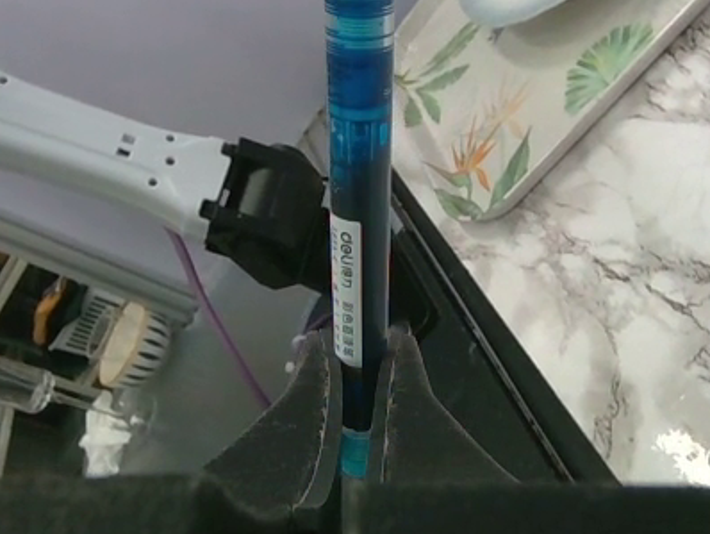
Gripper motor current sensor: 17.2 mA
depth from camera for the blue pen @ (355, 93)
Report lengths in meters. 0.098 m
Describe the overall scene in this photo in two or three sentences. A dark gripper holds a translucent blue pen with a white label upright in the middle of the view. Behind it are a white and black mechanical arm, a black surface and a white marble-patterned surface with a leaf-and-flower tray on it. At the lower left there are assorted items, including a clear glass and a round brush-like object.
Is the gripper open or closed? The gripper is closed around an object.
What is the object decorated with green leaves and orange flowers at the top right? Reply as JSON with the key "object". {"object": "tray"}
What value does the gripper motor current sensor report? 17.2 mA
